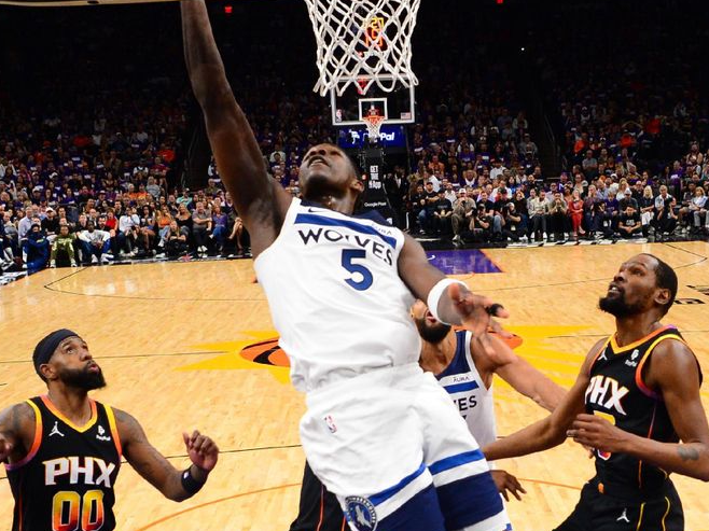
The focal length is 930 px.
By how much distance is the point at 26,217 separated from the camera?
63.2 ft

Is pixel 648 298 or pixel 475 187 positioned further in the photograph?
pixel 475 187

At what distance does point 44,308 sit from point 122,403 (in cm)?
601

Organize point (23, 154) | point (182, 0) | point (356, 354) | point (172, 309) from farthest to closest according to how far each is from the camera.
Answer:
point (23, 154), point (172, 309), point (182, 0), point (356, 354)

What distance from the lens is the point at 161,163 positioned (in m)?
25.4

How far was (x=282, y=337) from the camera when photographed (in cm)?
280

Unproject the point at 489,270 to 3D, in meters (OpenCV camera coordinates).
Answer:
(2.29, 0.09, 15.72)

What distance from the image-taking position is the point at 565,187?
69.7ft

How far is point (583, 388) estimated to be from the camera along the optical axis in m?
3.61

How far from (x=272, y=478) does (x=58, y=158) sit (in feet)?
71.3

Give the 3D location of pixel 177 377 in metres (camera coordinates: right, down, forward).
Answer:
(-1.73, 1.10, 9.07)

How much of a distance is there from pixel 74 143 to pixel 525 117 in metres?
13.0

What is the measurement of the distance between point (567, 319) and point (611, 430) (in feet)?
27.3

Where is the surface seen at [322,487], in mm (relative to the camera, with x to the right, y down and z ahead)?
(-112, 785, 3279)

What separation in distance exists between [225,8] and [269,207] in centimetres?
2775

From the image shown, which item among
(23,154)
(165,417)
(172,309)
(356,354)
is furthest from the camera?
(23,154)

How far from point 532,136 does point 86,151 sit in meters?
12.8

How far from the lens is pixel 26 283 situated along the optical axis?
16594 mm

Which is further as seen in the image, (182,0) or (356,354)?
(182,0)

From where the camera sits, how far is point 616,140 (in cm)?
2525

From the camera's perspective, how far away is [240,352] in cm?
1008

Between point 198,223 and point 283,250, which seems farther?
point 198,223

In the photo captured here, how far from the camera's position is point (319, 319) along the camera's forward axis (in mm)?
2678
